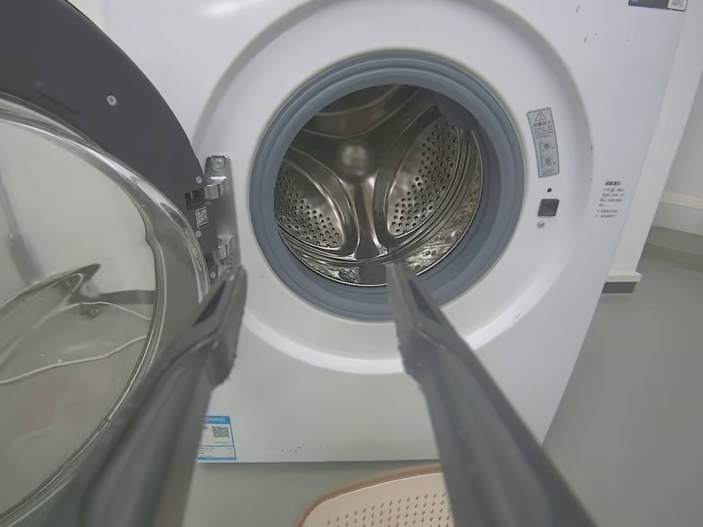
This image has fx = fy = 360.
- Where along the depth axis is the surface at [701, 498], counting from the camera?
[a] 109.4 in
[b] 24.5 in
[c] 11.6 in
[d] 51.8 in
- b
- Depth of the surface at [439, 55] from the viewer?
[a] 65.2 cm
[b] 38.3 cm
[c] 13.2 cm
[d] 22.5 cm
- b
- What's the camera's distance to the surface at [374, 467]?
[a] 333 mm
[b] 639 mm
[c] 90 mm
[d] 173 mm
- b
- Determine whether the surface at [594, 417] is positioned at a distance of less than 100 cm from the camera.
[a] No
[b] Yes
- b
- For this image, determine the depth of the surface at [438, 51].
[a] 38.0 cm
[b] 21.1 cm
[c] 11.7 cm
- a
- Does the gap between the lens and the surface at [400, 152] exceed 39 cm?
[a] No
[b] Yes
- b
